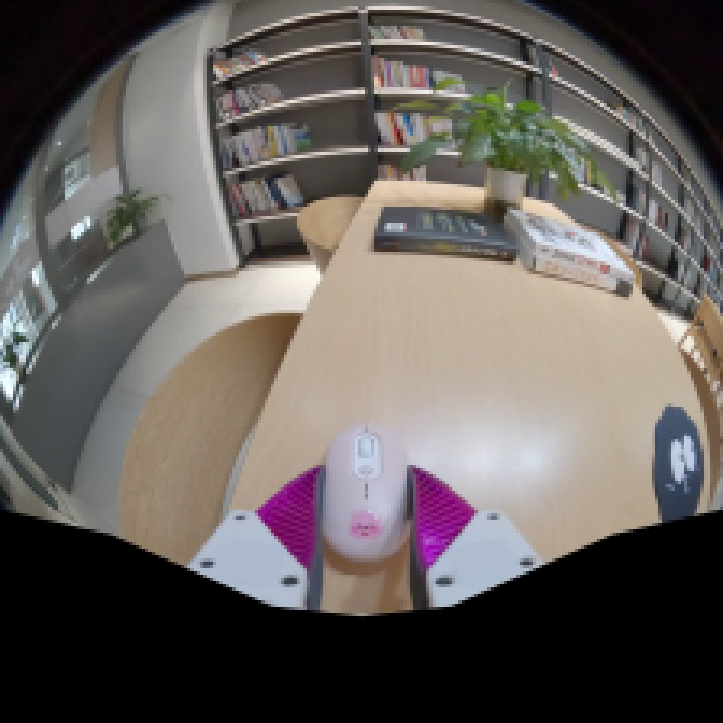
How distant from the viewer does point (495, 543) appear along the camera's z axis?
0.243 ft

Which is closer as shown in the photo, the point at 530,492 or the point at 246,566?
the point at 246,566

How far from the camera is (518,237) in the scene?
1.455 ft

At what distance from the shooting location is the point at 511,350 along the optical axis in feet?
0.925

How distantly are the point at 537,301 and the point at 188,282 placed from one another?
2.640 meters

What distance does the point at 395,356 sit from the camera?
28.7 centimetres

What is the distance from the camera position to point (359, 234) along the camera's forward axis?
506 millimetres

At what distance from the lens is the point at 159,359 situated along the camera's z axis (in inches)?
58.39

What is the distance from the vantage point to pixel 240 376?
1.284ft

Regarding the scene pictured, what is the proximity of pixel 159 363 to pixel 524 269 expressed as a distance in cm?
190.3

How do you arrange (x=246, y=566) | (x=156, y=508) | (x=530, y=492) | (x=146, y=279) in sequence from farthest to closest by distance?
(x=146, y=279)
(x=156, y=508)
(x=530, y=492)
(x=246, y=566)

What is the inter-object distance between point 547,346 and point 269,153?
2.039 m

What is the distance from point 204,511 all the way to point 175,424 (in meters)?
0.122

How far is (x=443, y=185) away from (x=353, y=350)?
0.843m

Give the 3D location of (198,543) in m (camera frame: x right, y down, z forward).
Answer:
(-0.202, 0.227, 0.245)

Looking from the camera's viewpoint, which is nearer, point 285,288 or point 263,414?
point 263,414

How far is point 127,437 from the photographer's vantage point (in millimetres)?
1091

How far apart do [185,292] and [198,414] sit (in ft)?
7.347

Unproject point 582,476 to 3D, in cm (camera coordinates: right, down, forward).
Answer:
(19.6, 10.3, 17.5)

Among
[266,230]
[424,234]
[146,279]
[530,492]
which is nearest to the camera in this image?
[530,492]

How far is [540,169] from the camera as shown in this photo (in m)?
0.356

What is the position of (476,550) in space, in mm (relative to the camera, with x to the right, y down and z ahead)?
(38, 64, 73)

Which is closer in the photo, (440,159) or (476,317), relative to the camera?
(476,317)
